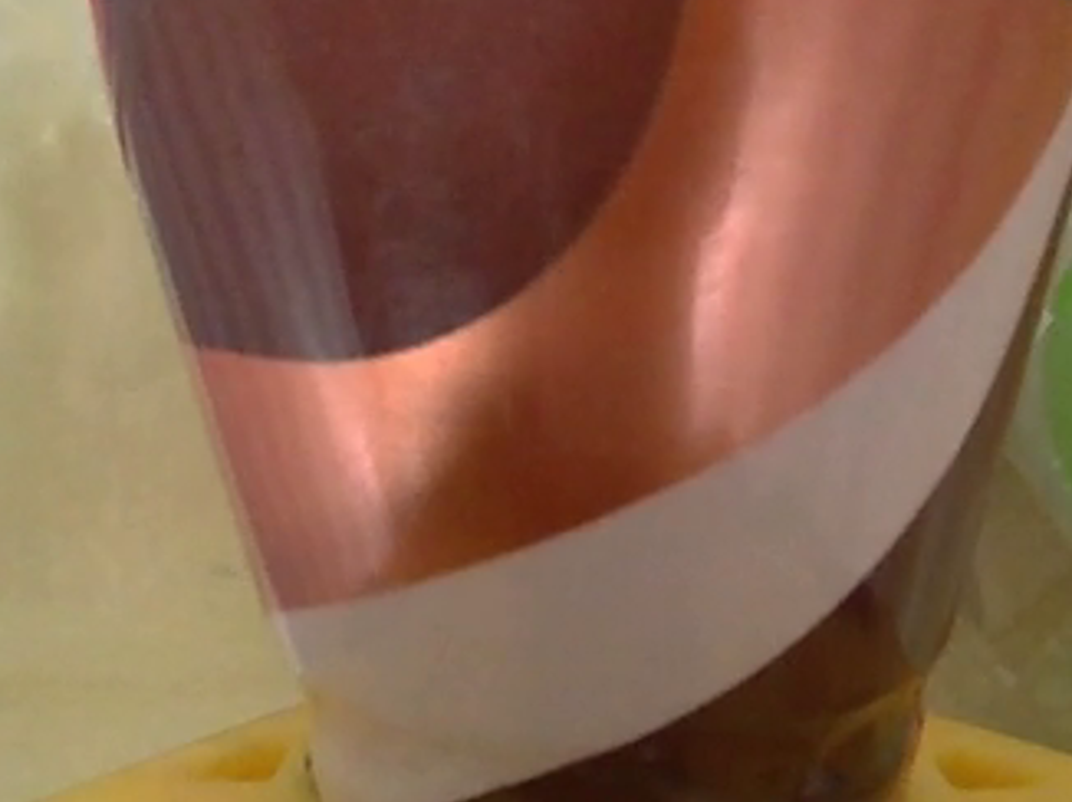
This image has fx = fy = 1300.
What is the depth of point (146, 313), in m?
0.214
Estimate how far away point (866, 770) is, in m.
0.069
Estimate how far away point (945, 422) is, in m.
0.064
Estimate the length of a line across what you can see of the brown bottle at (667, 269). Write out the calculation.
Physical size ≈ 4.5 cm
Endpoints: (166, 269), (1047, 269)
Size in pixels = 1047 − 166 = 881 px
